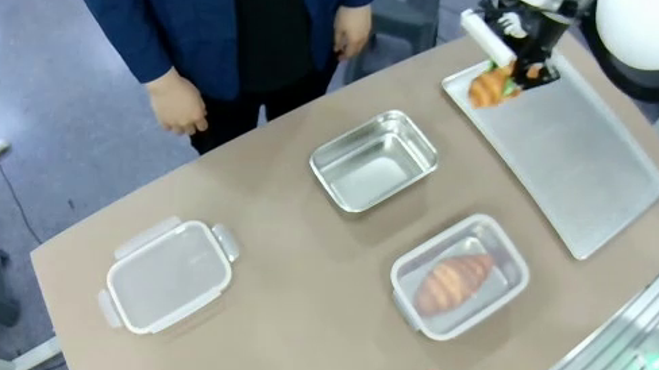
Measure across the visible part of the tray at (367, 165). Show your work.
Real size: about 18.3 cm
Opposite edges: (326, 188), (422, 134)
Apparent size = sqrt((422 - 326)^2 + (188 - 134)^2) = 110 px
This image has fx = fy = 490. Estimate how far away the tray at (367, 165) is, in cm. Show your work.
Distance from the camera = focal length * real size / apparent size = 490 * 18.3 / 110 = 81.5 cm
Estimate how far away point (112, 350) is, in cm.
72.4
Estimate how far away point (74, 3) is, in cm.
225.3
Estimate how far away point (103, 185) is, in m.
1.856
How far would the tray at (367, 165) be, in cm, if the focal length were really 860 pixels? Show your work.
Distance from the camera = focal length * real size / apparent size = 860 * 18.3 / 110 = 143.1 cm
